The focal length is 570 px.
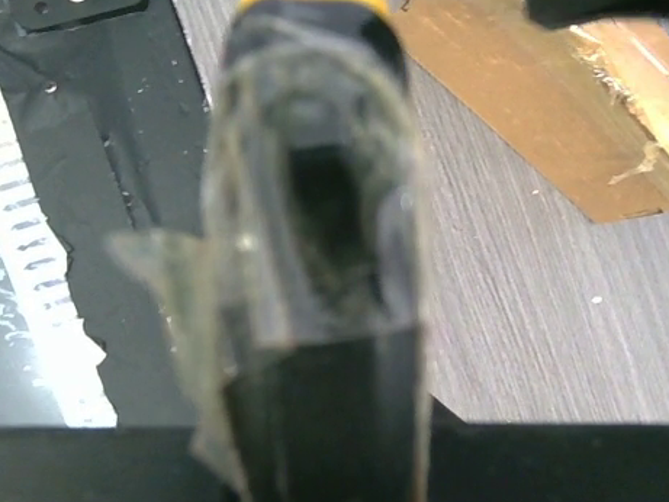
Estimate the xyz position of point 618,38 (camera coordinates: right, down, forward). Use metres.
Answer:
(0.132, -0.099, 0.259)

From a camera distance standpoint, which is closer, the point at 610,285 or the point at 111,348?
the point at 111,348

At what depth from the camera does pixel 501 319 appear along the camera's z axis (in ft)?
1.14

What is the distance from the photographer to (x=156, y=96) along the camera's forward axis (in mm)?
322

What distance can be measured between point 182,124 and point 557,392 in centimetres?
28.0

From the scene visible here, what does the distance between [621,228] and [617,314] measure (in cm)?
5.6

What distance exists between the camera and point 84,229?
31.2 centimetres

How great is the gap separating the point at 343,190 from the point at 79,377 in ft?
0.99

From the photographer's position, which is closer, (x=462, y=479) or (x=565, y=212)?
(x=462, y=479)

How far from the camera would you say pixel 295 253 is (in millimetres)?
52

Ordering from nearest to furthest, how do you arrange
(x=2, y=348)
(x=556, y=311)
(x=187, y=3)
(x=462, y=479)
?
1. (x=462, y=479)
2. (x=2, y=348)
3. (x=187, y=3)
4. (x=556, y=311)

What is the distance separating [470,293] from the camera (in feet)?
1.14

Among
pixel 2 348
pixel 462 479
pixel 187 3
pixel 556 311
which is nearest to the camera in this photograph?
pixel 462 479

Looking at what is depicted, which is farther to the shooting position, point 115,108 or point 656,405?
point 656,405

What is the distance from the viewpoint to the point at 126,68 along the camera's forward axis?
319 mm

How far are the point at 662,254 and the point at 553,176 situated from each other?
98 mm

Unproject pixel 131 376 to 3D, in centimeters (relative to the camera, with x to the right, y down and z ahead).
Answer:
(-11.1, 6.9, 31.3)

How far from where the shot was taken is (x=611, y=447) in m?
0.03

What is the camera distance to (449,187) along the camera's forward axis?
1.136ft

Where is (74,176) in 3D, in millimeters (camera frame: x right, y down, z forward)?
(-140, -40, 312)

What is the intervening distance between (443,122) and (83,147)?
20.6cm

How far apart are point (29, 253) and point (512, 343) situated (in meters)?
0.28

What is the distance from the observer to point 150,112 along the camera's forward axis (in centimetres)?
32.2
